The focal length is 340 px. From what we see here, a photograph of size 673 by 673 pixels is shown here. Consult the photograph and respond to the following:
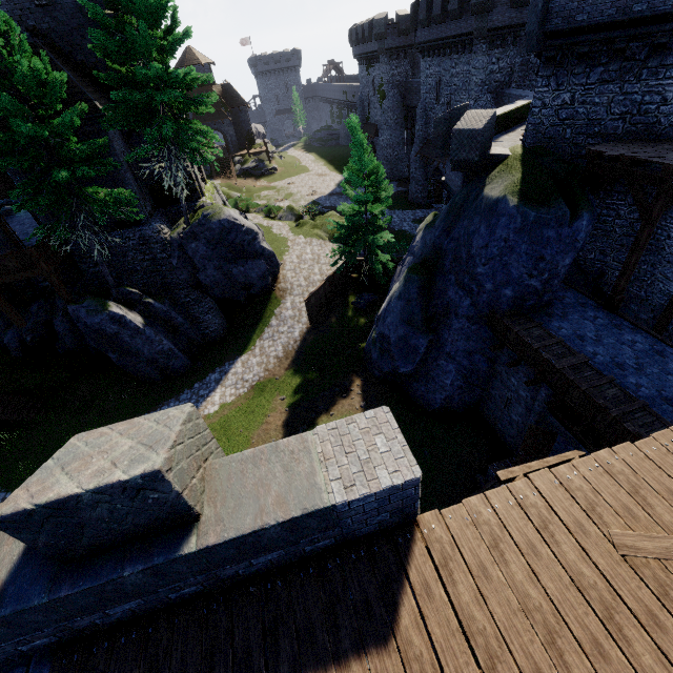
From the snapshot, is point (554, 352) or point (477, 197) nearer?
point (554, 352)

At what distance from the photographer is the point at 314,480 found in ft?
11.8

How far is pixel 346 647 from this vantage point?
3303mm

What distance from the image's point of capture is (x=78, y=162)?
15648 mm

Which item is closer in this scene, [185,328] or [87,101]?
[87,101]

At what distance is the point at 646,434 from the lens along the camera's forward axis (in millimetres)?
8695

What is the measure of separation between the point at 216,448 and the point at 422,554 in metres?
2.82

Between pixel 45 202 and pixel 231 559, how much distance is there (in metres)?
17.7

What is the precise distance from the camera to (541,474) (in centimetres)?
434

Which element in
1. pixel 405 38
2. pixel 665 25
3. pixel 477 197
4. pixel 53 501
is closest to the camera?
pixel 53 501

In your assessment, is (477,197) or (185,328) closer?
(477,197)

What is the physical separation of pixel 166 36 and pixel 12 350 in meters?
19.9

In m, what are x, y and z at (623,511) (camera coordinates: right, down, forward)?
(3.32, 2.03, 3.90)

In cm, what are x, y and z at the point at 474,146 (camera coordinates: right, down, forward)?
(599, -822, 1458)

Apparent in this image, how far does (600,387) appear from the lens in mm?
10000

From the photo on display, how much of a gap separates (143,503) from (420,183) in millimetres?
41421

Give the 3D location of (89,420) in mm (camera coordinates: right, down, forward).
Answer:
(-14553, 4934, 19859)

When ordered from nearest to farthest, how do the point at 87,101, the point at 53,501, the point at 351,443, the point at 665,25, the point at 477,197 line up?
the point at 53,501, the point at 351,443, the point at 665,25, the point at 477,197, the point at 87,101

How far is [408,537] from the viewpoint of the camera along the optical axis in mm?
3965

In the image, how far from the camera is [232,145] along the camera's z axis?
55000 millimetres

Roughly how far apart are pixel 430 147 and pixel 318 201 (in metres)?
15.0

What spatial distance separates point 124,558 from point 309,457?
1978mm

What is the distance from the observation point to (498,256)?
13117mm
